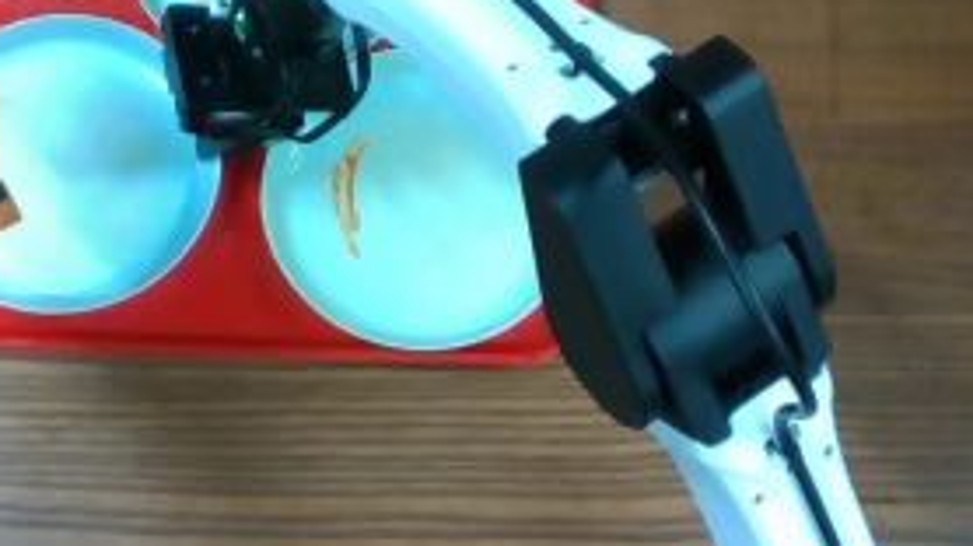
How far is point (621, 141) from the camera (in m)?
0.581
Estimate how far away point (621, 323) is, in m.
0.564
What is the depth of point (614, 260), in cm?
55.7
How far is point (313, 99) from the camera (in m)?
0.860
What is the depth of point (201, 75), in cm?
84.1
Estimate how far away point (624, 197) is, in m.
0.552
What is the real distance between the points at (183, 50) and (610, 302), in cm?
35.0
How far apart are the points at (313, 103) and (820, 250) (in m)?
0.335
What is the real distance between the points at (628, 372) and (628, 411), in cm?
3.1
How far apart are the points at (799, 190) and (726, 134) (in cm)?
4.0
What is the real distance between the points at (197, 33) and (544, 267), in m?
0.317
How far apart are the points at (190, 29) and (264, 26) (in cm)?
6.4
